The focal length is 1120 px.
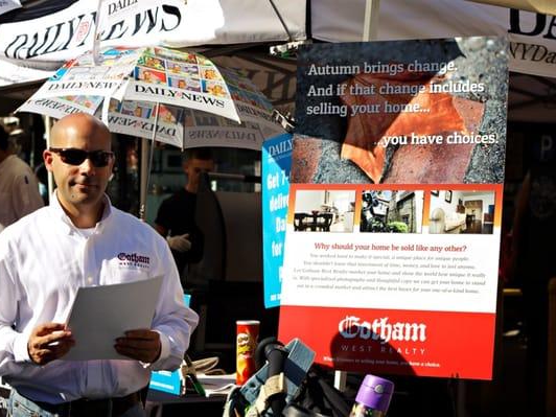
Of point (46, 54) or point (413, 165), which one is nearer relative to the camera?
point (413, 165)

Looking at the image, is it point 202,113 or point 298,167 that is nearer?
point 298,167

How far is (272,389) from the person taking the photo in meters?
3.29

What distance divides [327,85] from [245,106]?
1220mm

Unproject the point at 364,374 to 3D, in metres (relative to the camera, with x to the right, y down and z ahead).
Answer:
(0.32, 0.62, 4.22)

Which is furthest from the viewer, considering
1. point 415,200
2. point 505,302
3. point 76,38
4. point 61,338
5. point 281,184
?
point 505,302

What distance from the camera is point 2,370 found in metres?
3.25

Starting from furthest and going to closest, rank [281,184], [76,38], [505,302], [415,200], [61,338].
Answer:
1. [505,302]
2. [76,38]
3. [281,184]
4. [415,200]
5. [61,338]

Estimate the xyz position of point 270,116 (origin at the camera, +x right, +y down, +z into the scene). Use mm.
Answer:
(-39, -452, 5523)

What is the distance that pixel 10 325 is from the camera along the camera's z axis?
3.34 m

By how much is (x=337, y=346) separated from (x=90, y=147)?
1186mm

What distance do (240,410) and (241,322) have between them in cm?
132

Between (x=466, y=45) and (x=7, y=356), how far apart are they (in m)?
1.86

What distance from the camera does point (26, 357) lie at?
319 centimetres

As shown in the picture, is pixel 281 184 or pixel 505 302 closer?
pixel 281 184

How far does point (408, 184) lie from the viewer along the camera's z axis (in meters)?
3.93

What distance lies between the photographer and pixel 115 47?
5606 millimetres

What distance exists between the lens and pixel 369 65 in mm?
4034

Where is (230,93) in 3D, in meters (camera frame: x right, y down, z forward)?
(-0.22, -0.53, 5.14)

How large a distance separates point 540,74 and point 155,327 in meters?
2.80

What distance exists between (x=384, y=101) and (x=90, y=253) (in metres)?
1.24

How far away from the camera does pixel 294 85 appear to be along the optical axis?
8517 millimetres

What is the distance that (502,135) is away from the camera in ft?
12.5
